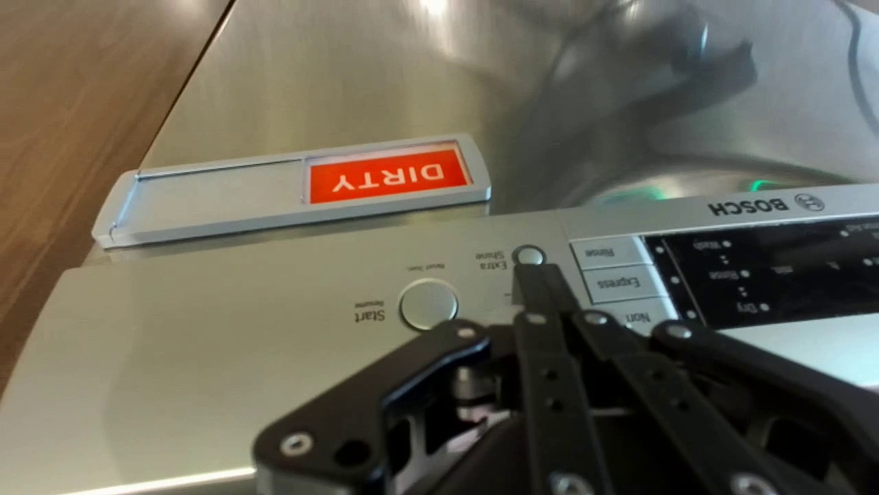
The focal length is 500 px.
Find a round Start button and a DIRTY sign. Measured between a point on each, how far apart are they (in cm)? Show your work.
Round Start button: pixel (428, 304), depth ≈ 18.5 cm
DIRTY sign: pixel (391, 172), depth ≈ 25.0 cm
Gap across the image ≈ 6.2 cm
Depth gap = 25.0 − 18.5 = 6.5 cm
Distance = √(gap across the image² + depth gap²) = √(6.2² + 6.5²) = 9.0 cm
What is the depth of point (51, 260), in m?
0.239
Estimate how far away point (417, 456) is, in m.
0.108
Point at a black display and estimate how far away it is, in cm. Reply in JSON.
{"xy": [783, 271], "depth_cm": 19.6}
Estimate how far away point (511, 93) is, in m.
0.342
